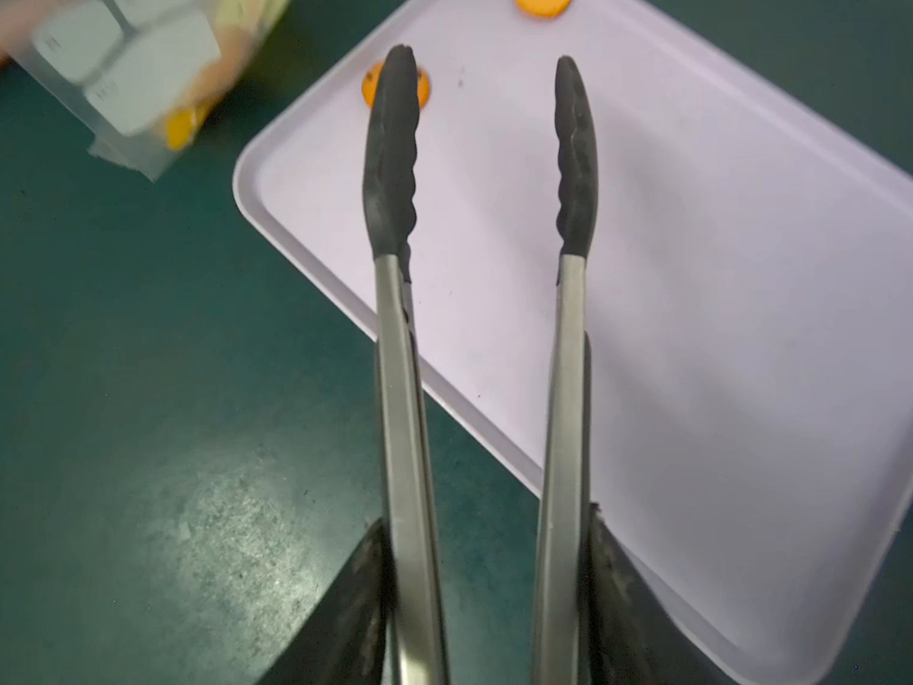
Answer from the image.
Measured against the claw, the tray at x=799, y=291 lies right.
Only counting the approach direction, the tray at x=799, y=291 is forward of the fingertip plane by 16cm.
